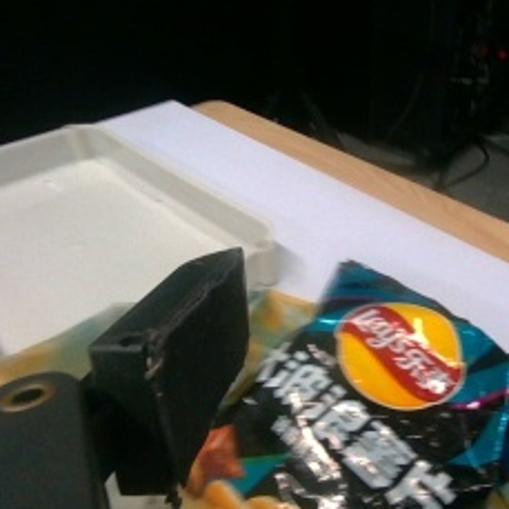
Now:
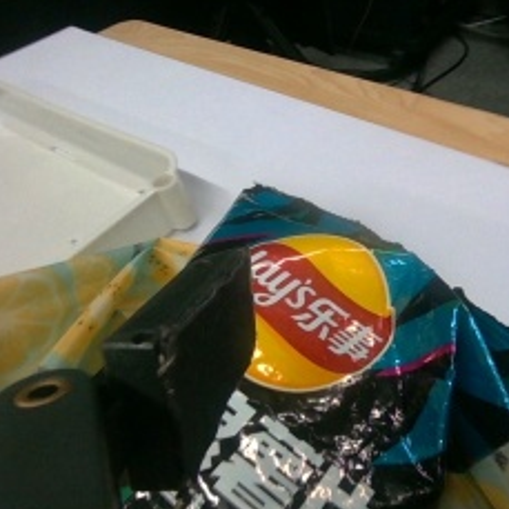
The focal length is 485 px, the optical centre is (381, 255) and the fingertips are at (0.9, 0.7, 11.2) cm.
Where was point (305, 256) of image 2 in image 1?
[404, 318]
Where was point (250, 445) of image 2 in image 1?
[366, 438]
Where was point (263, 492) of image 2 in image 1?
[375, 468]
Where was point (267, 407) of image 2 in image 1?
[376, 416]
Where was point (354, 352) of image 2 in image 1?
[435, 388]
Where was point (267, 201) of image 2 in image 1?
[363, 274]
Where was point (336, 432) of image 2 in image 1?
[423, 438]
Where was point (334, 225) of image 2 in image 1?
[417, 299]
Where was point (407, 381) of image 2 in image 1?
[471, 412]
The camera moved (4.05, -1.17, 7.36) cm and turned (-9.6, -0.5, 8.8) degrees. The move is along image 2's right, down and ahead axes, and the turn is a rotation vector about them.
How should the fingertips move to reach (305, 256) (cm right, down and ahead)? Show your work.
Match in image 1: (404, 318)
Lens distortion: small
Without the rotation = (404, 318) rotated by (9.6, 0.5, -8.8) degrees = (411, 232)
Shift in x = 411 - 305 = 106 px
Pixels from centre = 411 - 381 = 30 px
Depth = (focal length * move right - pixels from centre * move ahead) / shift = (485 * 4.05 - 30 * 7.36) / 106 = (1964.25 - 220.8) / 106 = 1743.45 / 106 = 16.4 cm
Right of the camera = (x - centre x) * depth / focal length = (305 - 381) * 16.4 / 485 = -2.6 cm
Down from the camera = (y - centre y) * depth / focal length = (256 - 255) * 16.4 / 485 = 0.0 cm
From the fingertips = (right, down, depth) - fingertips = (-2.6, 0.0, 16.4) - (0.9, 0.7, 11.2) = (-3.5, -0.7, 5.2) cm
Would the fingertips close on that exact spot? no
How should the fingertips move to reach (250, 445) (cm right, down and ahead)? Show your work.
Match in image 1: (366, 438)
Lens distortion: small
Without the rotation = (366, 438) rotated by (9.6, 0.5, -8.8) degrees = (392, 350)
Shift in x = 392 - 250 = 142 px
Pixels from centre = 392 - 381 = 11 px
Depth = (focal length * move right - pixels from centre * move ahead) / shift = (485 * 4.05 - 11 * 7.36) / 142 = (1964.25 - 80.96) / 142 = 1883.29 / 142 = 13.3 cm
Right of the camera = (x - centre x) * depth / focal length = (250 - 381) * 13.3 / 485 = -3.6 cm
Down from the camera = (y - centre y) * depth / focal length = (445 - 255) * 13.3 / 485 = 5.2 cm
From the fingertips = (right, down, depth) - fingertips = (-3.6, 5.2, 13.3) - (0.9, 0.7, 11.2) = (-4.5, 4.5, 2.1) cm
Would the fingertips close on that exact spot? no
